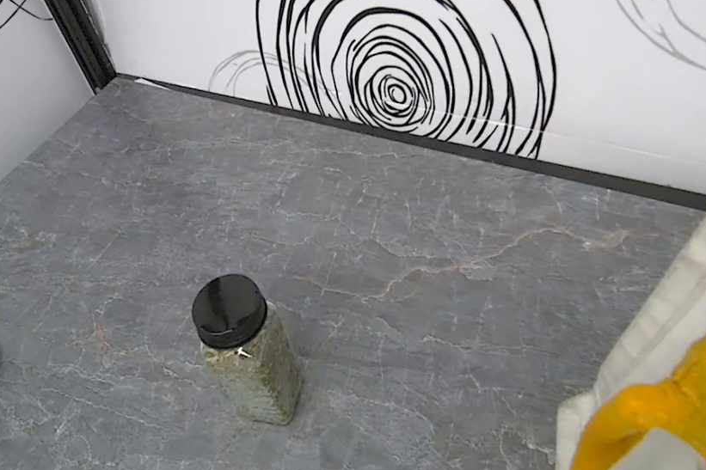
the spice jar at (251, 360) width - 2.0 inches
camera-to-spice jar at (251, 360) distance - 13.4 inches
